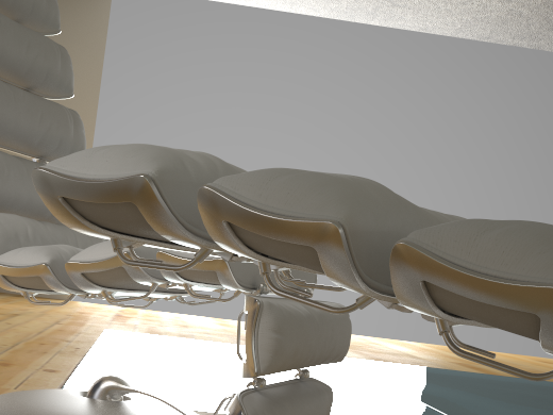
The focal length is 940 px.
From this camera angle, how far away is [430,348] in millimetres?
6748

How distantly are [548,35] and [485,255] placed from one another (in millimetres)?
7124

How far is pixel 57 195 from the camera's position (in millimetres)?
775

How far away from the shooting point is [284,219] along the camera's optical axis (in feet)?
2.17

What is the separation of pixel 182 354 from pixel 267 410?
2192 millimetres

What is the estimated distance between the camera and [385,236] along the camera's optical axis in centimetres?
71

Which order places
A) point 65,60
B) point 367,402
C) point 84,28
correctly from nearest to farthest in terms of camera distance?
point 65,60 → point 367,402 → point 84,28

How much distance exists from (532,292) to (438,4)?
656 centimetres

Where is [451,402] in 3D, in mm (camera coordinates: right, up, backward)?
(588, -658, -3175)

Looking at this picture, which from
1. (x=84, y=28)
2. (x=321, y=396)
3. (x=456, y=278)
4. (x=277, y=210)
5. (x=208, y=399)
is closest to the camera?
(x=456, y=278)

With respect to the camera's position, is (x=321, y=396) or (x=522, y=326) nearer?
(x=522, y=326)

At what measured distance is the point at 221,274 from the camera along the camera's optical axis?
1490 mm

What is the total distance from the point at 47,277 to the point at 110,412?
29cm

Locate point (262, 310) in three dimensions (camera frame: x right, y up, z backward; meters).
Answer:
(-0.02, -0.16, -1.45)

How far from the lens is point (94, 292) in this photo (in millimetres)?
1634

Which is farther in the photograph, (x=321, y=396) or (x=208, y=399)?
(x=208, y=399)

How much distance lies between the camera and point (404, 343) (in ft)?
23.2

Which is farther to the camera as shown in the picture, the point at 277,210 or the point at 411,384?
the point at 411,384

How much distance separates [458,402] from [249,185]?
2680mm

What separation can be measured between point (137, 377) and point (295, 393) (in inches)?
44.2

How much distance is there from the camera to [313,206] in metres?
0.67

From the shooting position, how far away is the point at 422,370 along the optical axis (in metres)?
4.47

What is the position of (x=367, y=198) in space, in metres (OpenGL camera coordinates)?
(0.07, 0.01, -0.71)
